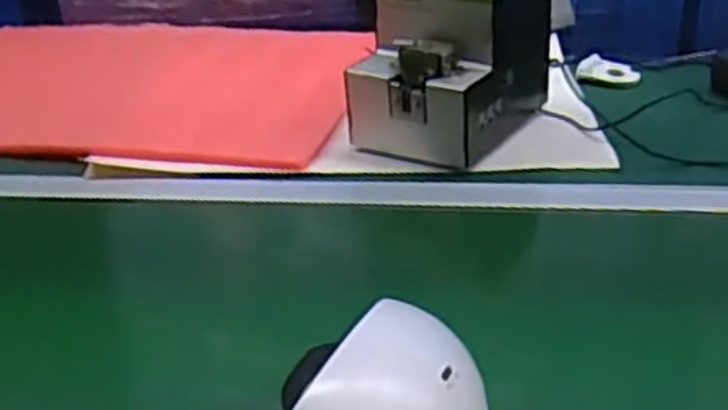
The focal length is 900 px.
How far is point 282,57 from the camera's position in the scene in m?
1.090

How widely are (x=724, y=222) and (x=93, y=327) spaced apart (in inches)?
37.93

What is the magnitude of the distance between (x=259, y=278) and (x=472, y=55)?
660 millimetres

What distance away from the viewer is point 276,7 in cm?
119.9

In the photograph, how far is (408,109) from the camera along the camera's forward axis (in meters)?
0.803

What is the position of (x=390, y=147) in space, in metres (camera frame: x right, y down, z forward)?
(0.025, -0.052, 0.827)

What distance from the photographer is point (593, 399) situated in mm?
1321

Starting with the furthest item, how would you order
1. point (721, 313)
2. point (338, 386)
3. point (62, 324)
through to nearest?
point (62, 324), point (721, 313), point (338, 386)

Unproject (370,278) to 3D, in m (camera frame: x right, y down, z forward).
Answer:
(0.010, 0.107, 1.301)

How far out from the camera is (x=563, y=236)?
127.1cm

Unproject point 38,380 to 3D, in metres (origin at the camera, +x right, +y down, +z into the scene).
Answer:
(-0.488, 0.267, 1.390)

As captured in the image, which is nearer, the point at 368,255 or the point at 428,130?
the point at 428,130

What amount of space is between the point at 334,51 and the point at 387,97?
26.9cm

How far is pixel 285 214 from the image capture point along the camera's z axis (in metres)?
1.341

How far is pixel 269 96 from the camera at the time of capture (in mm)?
1075

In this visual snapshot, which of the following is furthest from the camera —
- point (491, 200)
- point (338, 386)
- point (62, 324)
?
point (62, 324)

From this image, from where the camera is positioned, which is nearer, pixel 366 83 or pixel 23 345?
pixel 366 83

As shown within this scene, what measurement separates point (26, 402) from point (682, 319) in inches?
38.90

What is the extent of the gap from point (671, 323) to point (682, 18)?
0.445 meters

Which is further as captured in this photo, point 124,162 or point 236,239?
point 236,239

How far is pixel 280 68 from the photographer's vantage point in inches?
42.70

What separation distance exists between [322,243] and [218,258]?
16.9 cm

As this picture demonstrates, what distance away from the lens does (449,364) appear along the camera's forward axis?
1.245 ft
